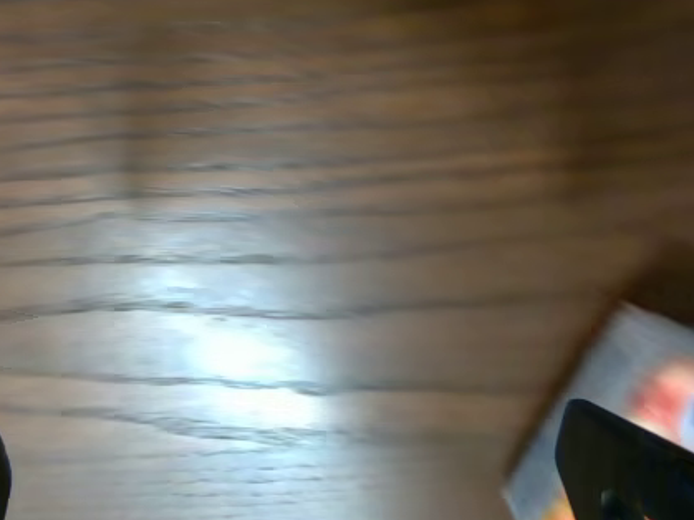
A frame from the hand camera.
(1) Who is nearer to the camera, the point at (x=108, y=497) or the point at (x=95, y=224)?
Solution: the point at (x=95, y=224)
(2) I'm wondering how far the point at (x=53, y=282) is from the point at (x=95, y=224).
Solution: 2.2 centimeters
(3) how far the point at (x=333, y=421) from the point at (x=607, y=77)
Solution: 11.2 centimeters
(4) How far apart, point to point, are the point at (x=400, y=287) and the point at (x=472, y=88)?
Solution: 5.1 centimeters
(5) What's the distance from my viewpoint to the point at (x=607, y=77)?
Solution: 12.3 centimeters
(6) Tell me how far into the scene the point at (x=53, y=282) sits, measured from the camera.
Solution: 13.2 centimeters
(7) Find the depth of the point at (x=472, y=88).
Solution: 12.2 centimeters
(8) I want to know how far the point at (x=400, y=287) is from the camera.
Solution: 14.2 centimeters
